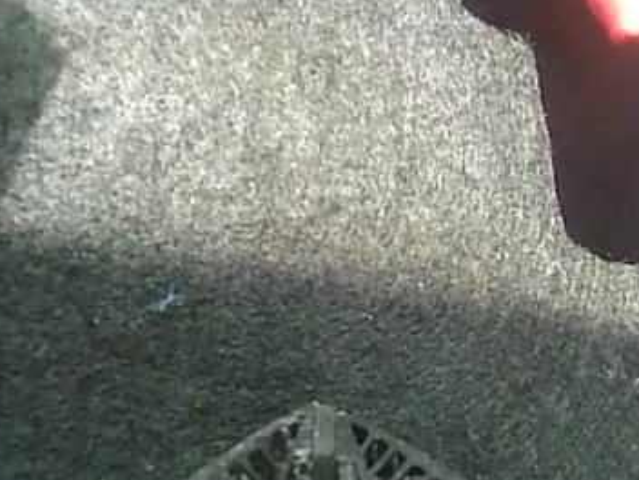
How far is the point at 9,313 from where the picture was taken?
Approximately 13.5 cm

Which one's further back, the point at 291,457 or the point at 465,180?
The point at 465,180

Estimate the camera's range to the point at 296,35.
Approximately 15.2 cm

